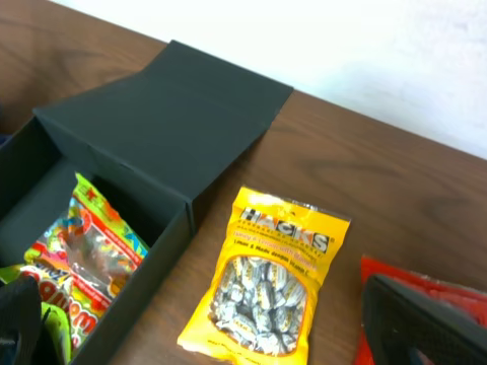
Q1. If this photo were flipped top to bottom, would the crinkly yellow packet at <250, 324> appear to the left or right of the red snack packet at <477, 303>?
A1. left

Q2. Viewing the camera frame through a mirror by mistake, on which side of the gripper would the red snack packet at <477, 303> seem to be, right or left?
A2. left

